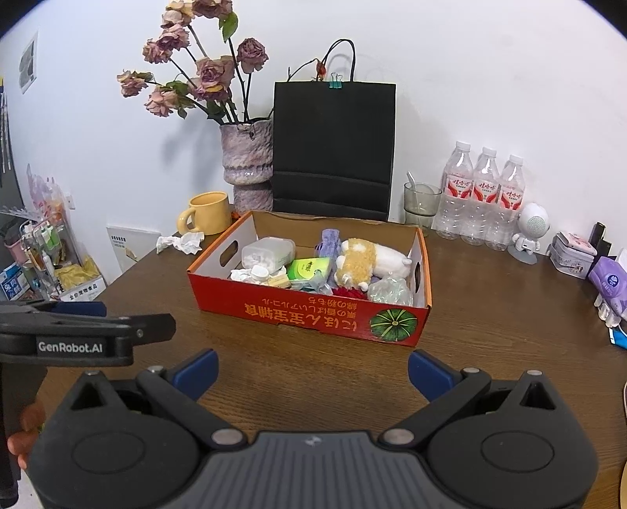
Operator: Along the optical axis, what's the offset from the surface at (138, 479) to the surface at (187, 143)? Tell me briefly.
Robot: 0.722 meters farther.
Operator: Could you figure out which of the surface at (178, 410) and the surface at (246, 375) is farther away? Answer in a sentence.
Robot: The surface at (246, 375) is the more distant one.
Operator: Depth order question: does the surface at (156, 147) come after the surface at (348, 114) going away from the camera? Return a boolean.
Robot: true
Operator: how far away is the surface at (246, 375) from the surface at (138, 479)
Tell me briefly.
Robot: Estimated: 0.311 meters.
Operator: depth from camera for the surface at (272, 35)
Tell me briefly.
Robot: Roughly 0.506 meters from the viewpoint.
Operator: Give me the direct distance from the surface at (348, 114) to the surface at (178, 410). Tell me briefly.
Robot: Somewhere around 0.564 meters.
